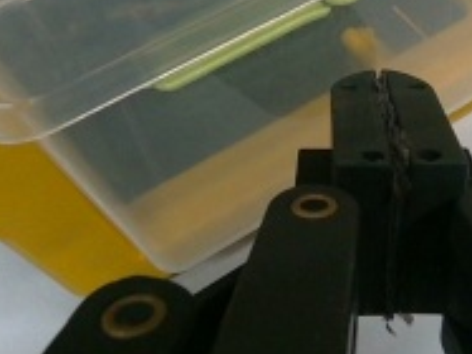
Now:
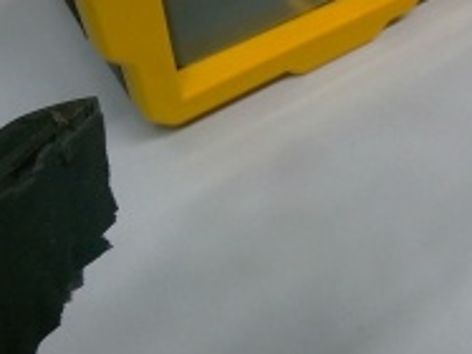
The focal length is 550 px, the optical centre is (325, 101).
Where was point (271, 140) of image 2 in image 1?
hidden
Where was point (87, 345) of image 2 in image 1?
out of view
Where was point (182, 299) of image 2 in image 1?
out of view
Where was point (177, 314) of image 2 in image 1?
out of view
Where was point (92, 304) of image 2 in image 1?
out of view
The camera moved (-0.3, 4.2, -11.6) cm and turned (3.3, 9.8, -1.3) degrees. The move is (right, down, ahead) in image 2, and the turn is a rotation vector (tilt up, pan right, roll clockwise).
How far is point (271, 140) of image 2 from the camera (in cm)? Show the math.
Match in image 1: hidden, so can't triangulate
Depth ≈ 24.6 cm
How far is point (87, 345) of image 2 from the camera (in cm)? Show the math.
Match in image 1: out of view, so can't triangulate
Depth ≈ 18.7 cm
